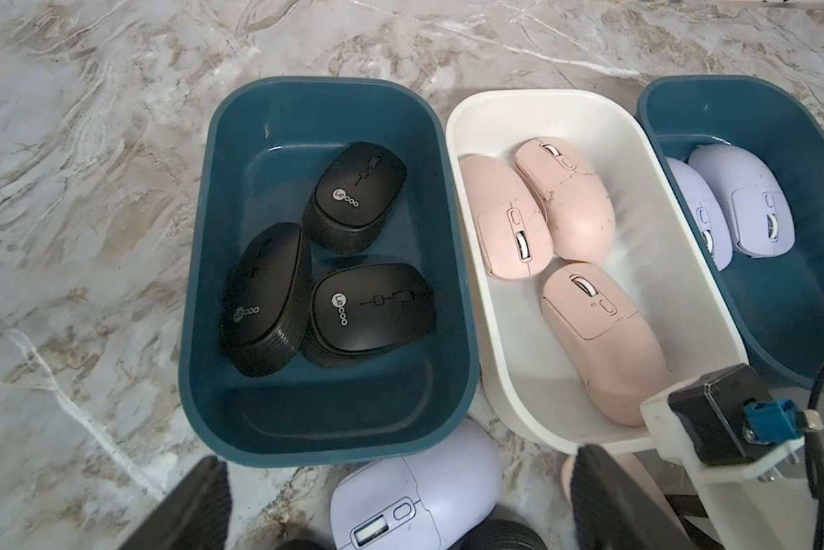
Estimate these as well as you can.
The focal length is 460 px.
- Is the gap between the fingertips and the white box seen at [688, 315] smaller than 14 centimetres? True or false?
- False.
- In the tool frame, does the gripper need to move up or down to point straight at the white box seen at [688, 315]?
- Down.
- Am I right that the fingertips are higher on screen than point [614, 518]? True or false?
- True.
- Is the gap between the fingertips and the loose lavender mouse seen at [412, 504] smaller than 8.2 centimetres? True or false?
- False.
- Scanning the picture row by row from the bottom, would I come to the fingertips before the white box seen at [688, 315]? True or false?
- True.
